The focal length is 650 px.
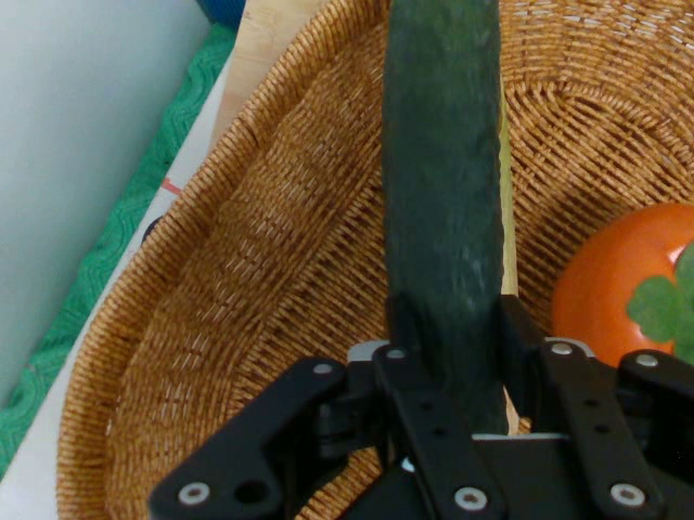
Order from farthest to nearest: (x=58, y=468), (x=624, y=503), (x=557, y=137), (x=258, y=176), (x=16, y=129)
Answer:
(x=16, y=129) → (x=557, y=137) → (x=258, y=176) → (x=58, y=468) → (x=624, y=503)

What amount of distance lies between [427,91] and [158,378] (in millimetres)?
179

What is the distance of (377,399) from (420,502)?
4.5cm

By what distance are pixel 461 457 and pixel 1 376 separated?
574 millimetres

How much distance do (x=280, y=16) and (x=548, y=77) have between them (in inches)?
5.44

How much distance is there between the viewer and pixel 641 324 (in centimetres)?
23.3

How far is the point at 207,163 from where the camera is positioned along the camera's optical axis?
0.252 m

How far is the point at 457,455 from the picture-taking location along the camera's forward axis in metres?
0.104

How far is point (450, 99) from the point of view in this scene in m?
0.176

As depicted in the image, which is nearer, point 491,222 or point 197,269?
point 491,222

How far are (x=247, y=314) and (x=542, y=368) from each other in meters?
0.187

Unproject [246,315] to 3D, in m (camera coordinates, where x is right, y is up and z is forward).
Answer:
(-0.047, -0.027, 0.308)

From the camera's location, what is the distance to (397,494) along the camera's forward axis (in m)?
0.105

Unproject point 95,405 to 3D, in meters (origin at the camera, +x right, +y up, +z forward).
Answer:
(-0.096, -0.056, 0.253)

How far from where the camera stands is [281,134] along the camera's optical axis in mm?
276

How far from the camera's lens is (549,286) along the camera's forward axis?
0.308m

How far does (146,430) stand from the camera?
28.5 cm

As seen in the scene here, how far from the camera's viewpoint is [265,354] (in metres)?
0.312

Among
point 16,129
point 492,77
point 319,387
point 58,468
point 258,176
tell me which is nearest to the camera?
point 319,387

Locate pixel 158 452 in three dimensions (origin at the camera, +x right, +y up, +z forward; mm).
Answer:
(-83, -86, 292)

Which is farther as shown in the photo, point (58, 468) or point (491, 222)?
point (58, 468)

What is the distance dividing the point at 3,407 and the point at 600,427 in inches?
23.52

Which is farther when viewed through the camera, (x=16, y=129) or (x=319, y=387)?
(x=16, y=129)
